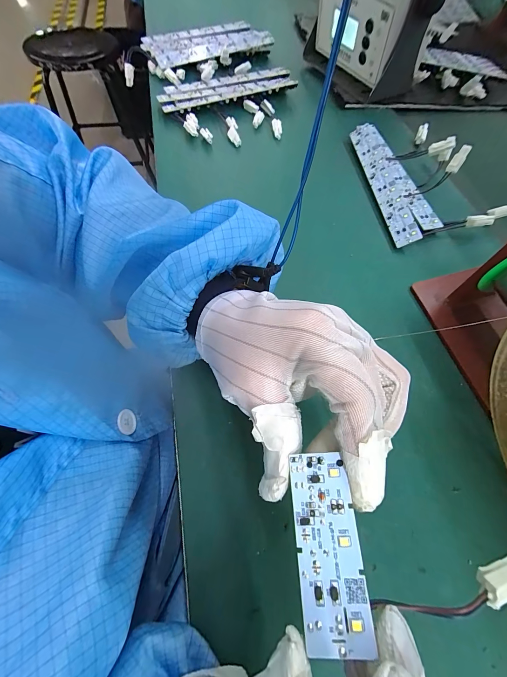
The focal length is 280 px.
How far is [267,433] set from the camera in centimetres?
13.3

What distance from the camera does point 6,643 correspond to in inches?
4.96

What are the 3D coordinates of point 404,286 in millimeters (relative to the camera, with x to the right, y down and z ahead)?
(152, -53, 280)

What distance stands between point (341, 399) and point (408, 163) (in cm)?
37.8

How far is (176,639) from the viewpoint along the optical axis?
0.156m

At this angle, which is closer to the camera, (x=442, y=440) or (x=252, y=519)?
(x=252, y=519)

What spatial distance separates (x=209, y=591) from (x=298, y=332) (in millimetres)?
167

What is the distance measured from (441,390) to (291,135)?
1.368ft

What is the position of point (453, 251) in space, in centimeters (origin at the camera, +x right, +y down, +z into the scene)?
(21.4, -9.4, 29.7)

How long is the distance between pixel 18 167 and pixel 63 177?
0.031 m

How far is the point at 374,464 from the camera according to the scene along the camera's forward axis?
115 mm

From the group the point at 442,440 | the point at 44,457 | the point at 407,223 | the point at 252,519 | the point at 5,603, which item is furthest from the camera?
the point at 407,223

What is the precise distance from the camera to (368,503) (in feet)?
0.377

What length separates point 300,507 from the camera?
0.118 meters

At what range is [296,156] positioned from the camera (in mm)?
434

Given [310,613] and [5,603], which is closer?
[310,613]

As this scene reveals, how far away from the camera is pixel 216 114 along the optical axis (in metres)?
0.373

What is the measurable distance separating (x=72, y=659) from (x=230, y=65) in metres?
0.641

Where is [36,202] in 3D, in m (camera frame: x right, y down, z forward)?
(-0.166, -0.105, 0.215)

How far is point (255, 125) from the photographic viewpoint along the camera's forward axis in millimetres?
372

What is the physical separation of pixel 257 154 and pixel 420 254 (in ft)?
0.909

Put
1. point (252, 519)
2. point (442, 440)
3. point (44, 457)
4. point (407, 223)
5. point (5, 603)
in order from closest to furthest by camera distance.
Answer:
point (5, 603) → point (44, 457) → point (252, 519) → point (442, 440) → point (407, 223)
